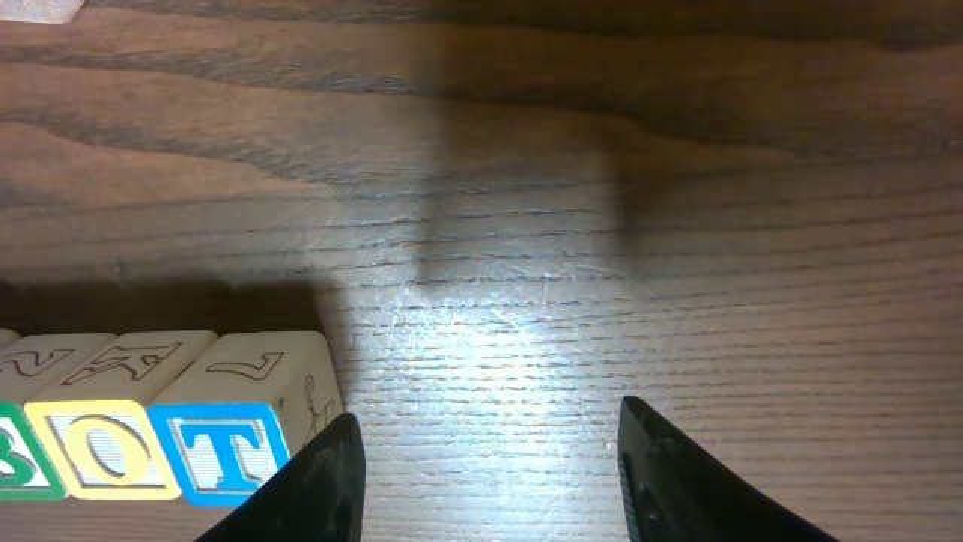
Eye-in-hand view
The green block @ (27,475) lies to the gripper's left.
Looking through the wrist camera, the vertical separation between the gripper's forward line and the green block @ (27,475) is 0.9 in down.
The along-axis distance from the fingertips to the green block @ (27,475) works out to 0.5 in.
